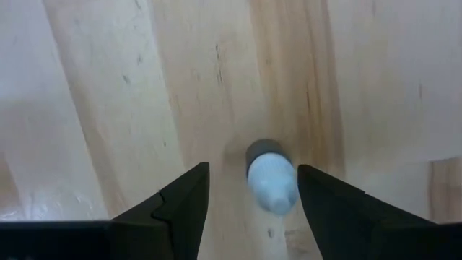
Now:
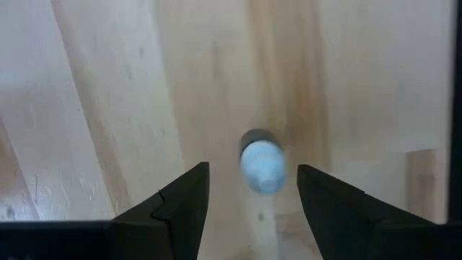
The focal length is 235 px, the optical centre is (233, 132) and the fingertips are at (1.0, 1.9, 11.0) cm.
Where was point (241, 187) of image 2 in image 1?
[250, 205]
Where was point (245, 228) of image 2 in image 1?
[254, 246]
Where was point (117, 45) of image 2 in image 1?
[114, 52]
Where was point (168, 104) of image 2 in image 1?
[169, 113]
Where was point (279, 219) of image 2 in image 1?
[289, 236]
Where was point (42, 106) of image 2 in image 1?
[38, 119]
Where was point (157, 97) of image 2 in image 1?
[158, 105]
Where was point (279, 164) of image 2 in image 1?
[290, 181]
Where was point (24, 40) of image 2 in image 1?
[19, 50]
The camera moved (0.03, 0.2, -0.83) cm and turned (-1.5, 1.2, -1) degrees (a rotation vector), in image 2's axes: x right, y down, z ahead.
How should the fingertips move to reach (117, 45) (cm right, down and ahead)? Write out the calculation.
Match in image 1: (114, 52)
Lens distortion: small
Corrected for the turn = (114, 52) rotated by (1.5, -1.2, 1) degrees = (108, 42)
Shift in x = 108 - 117 = -9 px, too small to triangulate
Depth ≈ 11.3 cm
Right of the camera = (x - centre x) · depth / focal length = (117 - 233) · 11.3 / 235 = -5.6 cm
Down from the camera = (y - centre y) · depth / focal length = (45 - 132) · 11.3 / 235 = -4.2 cm
From the fingertips = (right, down, depth) - fingertips = (-5.6, -4.2, 11.3) - (1.0, 1.9, 11.0) = (-6.6, -6.1, 0.3) cm
Would closing now pinch that exact spot? no
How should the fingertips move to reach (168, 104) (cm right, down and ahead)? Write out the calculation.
Match in image 1: (169, 113)
Lens distortion: small
Corrected for the turn = (169, 113) rotated by (1.5, -1.2, 1) degrees = (164, 105)
Shift in x = 164 - 168 = -4 px, too small to triangulate
Depth ≈ 11.9 cm
Right of the camera = (x - centre x) · depth / focal length = (168 - 233) · 11.9 / 235 = -3.3 cm
Down from the camera = (y - centre y) · depth / focal length = (104 - 132) · 11.9 / 235 = -1.4 cm
From the fingertips = (right, down, depth) - fingertips = (-3.3, -1.4, 11.9) - (1.0, 1.9, 11.0) = (-4.3, -3.3, 0.9) cm
Would closing now pinch that exact spot? no
